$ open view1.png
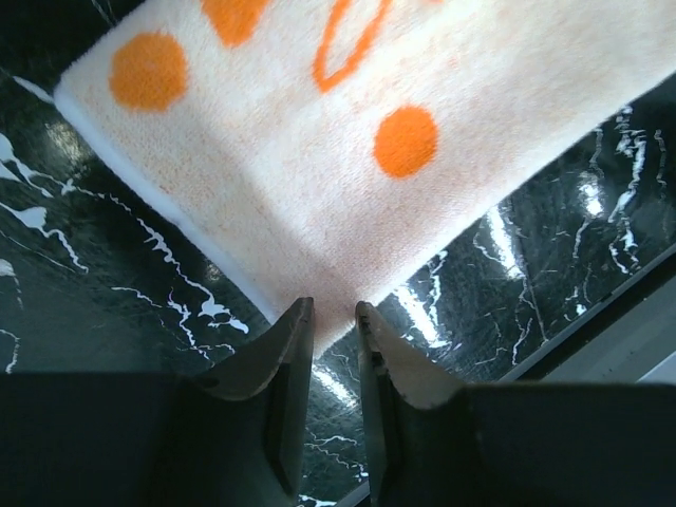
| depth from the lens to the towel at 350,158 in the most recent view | 15.1 centimetres |
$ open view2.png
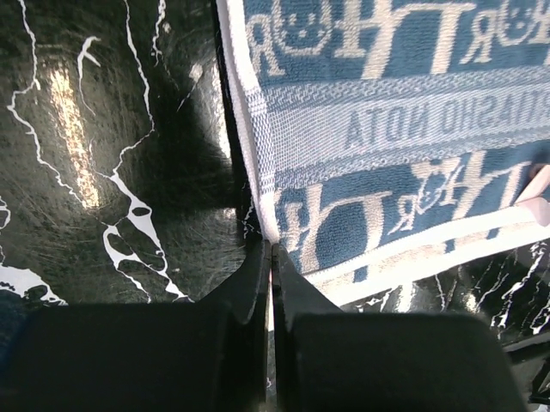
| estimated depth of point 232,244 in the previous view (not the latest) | 15.0 centimetres |
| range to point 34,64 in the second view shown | 11.6 centimetres |
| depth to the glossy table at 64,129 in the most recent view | 12.8 centimetres |
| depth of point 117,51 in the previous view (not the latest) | 11.5 centimetres |
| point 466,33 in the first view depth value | 14.6 centimetres |
